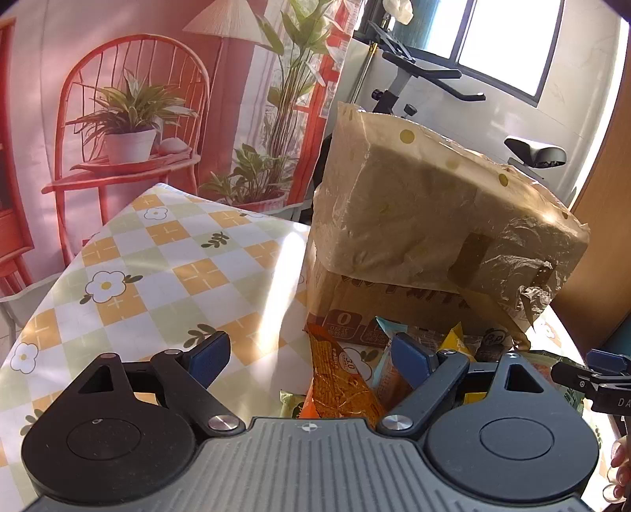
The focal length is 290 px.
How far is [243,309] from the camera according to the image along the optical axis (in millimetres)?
326

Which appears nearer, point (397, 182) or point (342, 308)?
point (397, 182)

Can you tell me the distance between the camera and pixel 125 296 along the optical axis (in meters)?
0.291

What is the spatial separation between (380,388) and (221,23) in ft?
2.683

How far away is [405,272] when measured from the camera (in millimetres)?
250

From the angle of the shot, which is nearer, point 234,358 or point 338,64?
point 234,358

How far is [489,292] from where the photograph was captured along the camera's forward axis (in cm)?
25.9

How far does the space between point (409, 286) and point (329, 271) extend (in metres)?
0.076

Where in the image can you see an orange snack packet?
(339, 378)

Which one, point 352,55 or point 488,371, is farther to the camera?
point 352,55

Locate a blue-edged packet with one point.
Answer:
(385, 370)

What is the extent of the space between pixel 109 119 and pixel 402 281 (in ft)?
2.286

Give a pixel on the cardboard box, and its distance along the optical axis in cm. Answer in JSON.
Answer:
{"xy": [426, 221], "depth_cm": 22.0}

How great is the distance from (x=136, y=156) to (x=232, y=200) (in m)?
0.378

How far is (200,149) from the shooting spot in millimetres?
748

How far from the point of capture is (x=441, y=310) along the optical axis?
28.0cm

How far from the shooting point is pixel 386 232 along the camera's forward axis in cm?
23.0

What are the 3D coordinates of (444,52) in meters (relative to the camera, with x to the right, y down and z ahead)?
(0.705, -1.121, 1.114)

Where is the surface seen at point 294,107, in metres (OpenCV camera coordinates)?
(-0.049, -0.528, 0.876)

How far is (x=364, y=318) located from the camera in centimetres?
29.0
